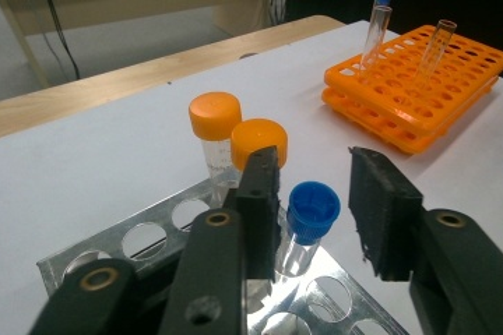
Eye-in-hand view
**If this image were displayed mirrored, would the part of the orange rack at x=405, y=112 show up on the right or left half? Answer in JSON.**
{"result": "left"}

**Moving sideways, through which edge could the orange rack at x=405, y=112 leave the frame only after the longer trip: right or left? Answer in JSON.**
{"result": "left"}

